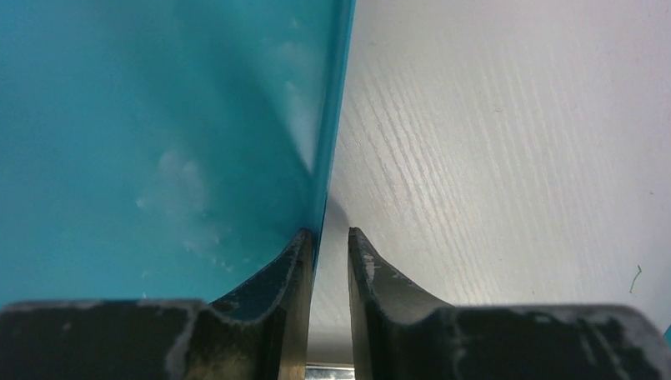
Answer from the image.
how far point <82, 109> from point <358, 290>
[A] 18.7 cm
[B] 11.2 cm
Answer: B
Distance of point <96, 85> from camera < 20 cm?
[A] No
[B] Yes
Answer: B
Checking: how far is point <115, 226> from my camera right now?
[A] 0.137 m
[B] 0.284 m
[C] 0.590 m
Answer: A
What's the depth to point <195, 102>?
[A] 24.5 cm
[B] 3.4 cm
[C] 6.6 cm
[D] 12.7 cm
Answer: D
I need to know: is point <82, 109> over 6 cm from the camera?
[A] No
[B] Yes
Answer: B
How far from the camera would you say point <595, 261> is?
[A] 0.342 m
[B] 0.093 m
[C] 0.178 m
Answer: C
